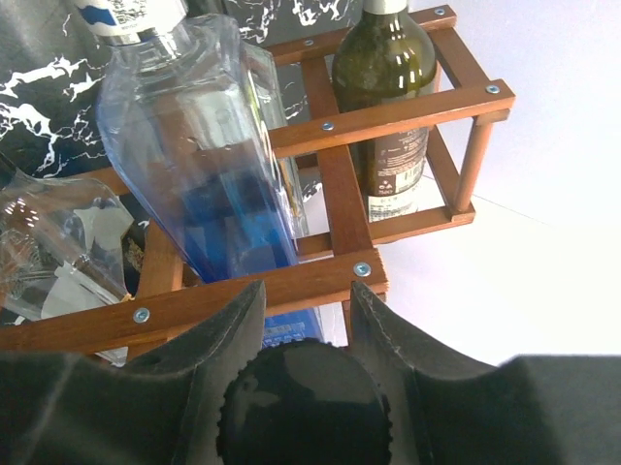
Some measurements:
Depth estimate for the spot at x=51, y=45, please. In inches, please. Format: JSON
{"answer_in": 9.2}
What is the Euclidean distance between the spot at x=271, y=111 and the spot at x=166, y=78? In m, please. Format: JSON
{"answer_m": 0.129}
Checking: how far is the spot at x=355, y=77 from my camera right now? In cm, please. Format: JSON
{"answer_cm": 25.8}
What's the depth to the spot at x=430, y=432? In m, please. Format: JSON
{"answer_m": 0.056}
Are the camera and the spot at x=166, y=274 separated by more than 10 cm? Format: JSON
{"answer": true}
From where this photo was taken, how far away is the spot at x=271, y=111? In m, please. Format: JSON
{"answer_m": 0.256}
